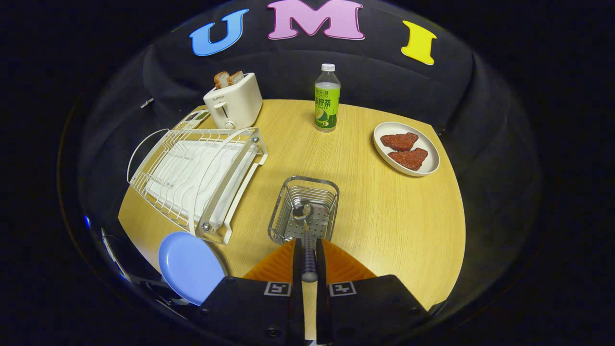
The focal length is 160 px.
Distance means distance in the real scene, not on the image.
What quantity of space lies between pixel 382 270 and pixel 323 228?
0.141 metres

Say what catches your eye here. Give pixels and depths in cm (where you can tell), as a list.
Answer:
- blue plate (190, 267)
- spoon (304, 226)
- toaster (234, 101): 31.9 cm
- wire basket (325, 186)
- white dish rack (192, 175): 31.9 cm
- green-labelled bottle (326, 98): 31.0 cm

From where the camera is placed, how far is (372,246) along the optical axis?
23.6cm

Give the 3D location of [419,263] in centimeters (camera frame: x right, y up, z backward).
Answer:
(20.4, -18.3, -20.3)

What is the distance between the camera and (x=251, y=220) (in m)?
0.269

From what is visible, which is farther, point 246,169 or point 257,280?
point 246,169

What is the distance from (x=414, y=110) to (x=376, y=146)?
455mm

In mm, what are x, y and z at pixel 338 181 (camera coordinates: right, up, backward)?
(55, -5, -317)

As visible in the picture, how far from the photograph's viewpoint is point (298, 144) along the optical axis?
382 millimetres

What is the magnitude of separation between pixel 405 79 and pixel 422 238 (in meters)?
0.636

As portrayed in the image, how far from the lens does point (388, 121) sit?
1.472ft

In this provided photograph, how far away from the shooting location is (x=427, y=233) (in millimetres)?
238

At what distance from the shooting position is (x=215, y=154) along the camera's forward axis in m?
0.196

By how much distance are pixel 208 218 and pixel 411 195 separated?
38.4cm

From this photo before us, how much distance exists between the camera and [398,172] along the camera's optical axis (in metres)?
0.328

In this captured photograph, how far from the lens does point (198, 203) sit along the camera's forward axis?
27.7 cm

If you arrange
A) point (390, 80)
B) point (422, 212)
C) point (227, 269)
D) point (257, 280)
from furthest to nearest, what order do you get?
point (390, 80), point (422, 212), point (227, 269), point (257, 280)

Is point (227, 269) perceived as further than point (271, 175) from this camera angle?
No
